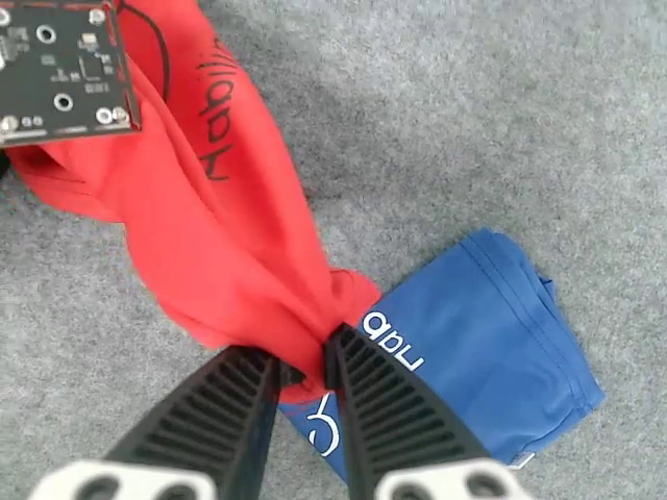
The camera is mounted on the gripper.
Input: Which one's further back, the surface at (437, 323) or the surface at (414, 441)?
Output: the surface at (437, 323)
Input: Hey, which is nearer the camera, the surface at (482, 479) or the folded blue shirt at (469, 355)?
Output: the surface at (482, 479)
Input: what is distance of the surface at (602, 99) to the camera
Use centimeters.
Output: roughly 30.2 cm
